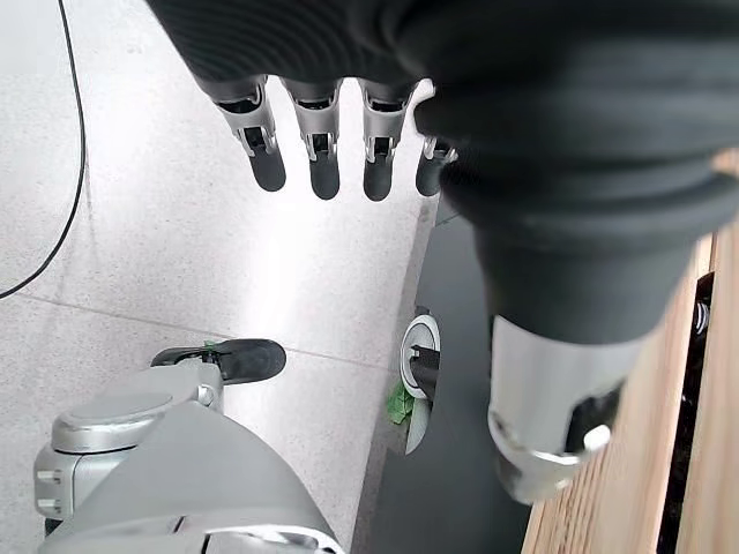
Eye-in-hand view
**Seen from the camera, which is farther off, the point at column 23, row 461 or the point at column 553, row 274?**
the point at column 23, row 461

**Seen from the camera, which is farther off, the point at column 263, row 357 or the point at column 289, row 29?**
the point at column 263, row 357

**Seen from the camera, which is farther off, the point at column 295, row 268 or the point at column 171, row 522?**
the point at column 295, row 268

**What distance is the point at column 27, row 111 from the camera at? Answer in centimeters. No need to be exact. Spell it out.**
fifty-six centimetres

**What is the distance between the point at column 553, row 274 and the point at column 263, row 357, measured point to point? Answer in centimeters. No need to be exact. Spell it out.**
fifty-nine centimetres

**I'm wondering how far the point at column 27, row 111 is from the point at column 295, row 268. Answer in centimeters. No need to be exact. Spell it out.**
forty-seven centimetres

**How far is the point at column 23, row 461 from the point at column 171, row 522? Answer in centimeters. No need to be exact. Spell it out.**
sixty-three centimetres

